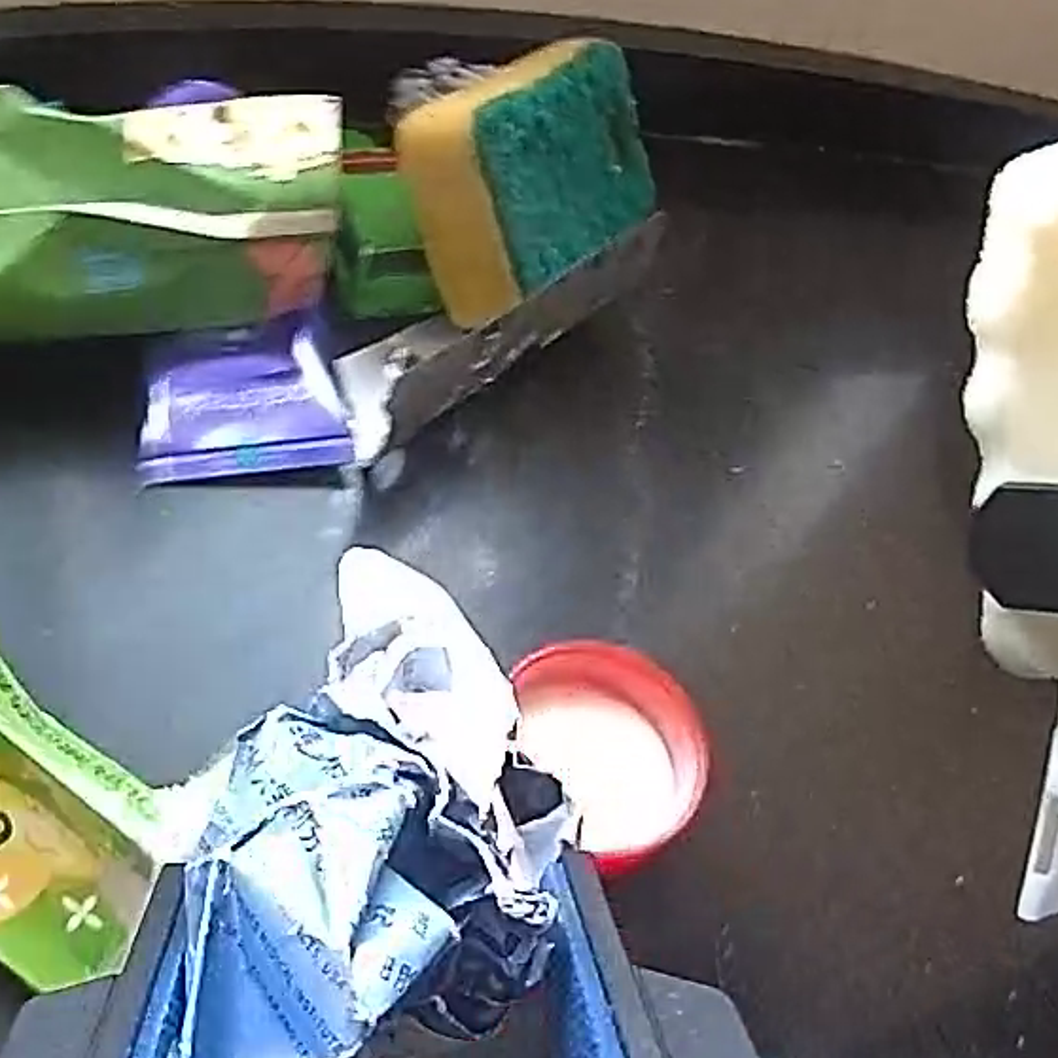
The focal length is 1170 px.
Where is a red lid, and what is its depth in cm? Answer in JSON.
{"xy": [614, 746], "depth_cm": 25.6}
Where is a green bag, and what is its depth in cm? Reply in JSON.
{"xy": [57, 228], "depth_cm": 25.5}
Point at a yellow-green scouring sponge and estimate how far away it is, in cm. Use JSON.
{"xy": [530, 169], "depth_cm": 29.6}
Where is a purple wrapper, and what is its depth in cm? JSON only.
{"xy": [237, 409], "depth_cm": 28.7}
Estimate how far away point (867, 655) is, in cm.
29.7
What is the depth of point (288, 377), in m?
0.292
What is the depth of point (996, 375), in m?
0.144
